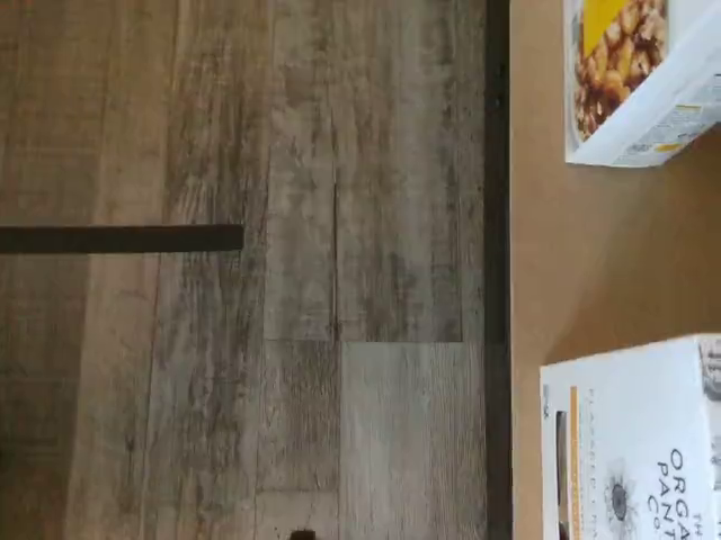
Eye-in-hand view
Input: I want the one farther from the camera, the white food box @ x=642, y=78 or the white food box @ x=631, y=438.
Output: white food box @ x=642, y=78
